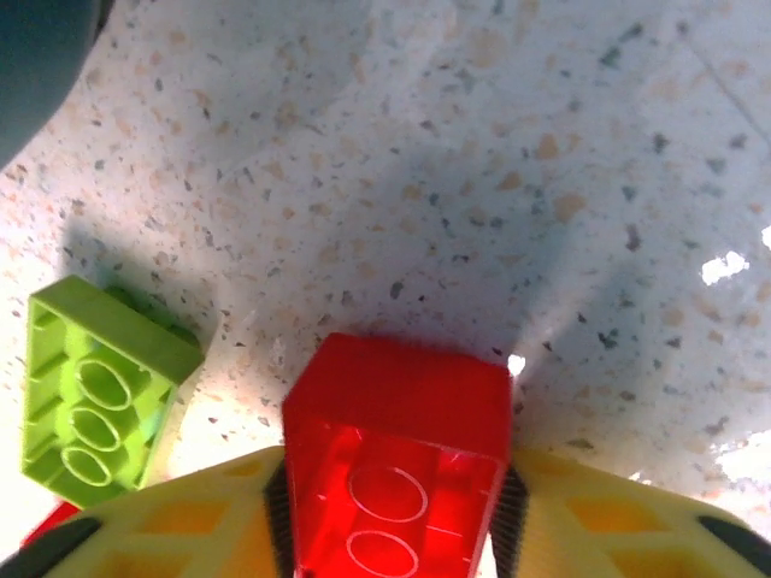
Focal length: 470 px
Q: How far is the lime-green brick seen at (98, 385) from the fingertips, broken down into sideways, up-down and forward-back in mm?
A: left: 61, up: 13 and forward: 9
